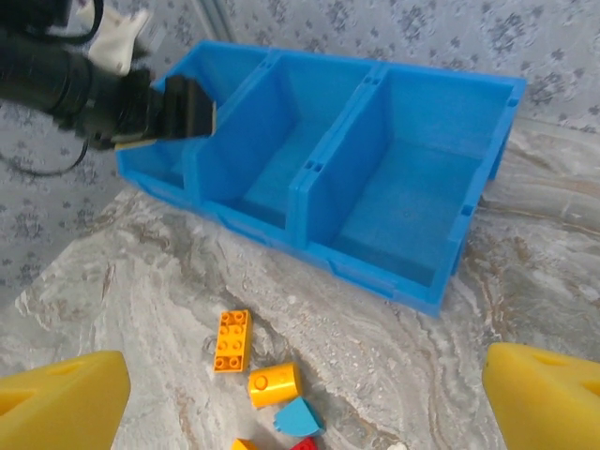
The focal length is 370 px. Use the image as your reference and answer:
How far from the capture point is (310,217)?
36.8 cm

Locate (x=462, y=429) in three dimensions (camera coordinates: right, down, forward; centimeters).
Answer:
(13.7, 17.4, 30.9)

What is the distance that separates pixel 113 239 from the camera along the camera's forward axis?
0.530 meters

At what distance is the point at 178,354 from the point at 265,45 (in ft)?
1.797

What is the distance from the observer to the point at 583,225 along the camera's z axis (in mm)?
379

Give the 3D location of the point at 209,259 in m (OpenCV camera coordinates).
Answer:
(-0.118, 0.043, 0.470)

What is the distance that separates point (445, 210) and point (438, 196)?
0.070ft

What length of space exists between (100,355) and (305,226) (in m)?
0.286

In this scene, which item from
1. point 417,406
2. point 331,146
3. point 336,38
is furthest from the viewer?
point 336,38

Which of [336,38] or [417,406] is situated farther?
[336,38]

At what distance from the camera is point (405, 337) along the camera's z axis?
1.184ft

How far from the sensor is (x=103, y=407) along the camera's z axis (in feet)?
0.274

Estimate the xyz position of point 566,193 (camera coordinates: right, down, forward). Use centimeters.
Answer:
(29.6, -3.6, 40.4)

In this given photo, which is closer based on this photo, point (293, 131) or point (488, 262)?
point (488, 262)

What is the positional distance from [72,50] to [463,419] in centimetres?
44.5

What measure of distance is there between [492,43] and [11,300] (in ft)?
2.467

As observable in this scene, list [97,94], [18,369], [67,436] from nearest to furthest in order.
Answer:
[67,436] < [97,94] < [18,369]

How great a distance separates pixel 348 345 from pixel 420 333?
7.2cm

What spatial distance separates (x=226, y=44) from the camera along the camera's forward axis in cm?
52.9

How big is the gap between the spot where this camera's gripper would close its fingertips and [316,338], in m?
0.300

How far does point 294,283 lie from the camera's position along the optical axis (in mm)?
422

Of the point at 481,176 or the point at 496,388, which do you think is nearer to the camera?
the point at 496,388

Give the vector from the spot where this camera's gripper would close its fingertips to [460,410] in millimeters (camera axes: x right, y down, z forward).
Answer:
(138, 126, 224)

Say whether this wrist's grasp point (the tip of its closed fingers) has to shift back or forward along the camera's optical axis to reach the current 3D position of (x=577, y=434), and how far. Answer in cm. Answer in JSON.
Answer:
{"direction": "back", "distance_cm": 2.9}

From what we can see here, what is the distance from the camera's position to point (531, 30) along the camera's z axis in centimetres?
40.9

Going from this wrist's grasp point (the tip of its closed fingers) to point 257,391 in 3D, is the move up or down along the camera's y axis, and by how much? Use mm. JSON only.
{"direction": "down", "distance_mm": 119}

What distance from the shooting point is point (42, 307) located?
49.2 cm
